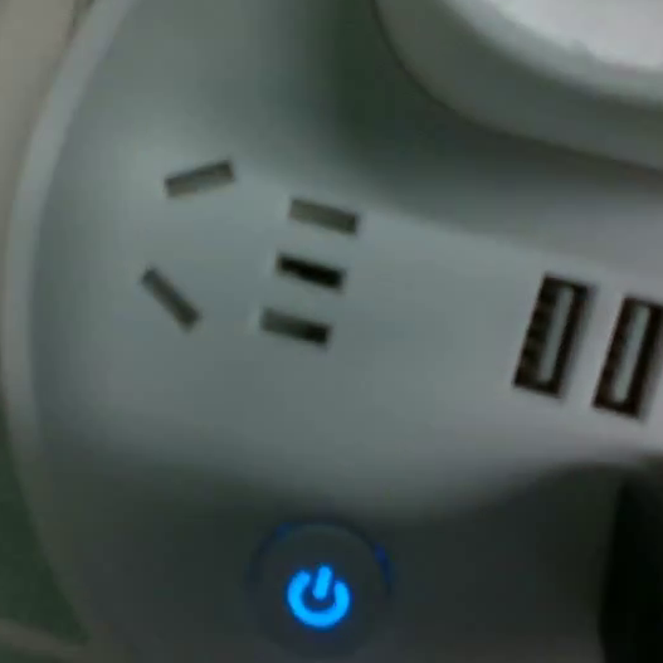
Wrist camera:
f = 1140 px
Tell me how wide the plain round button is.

15 millimeters, roughly.

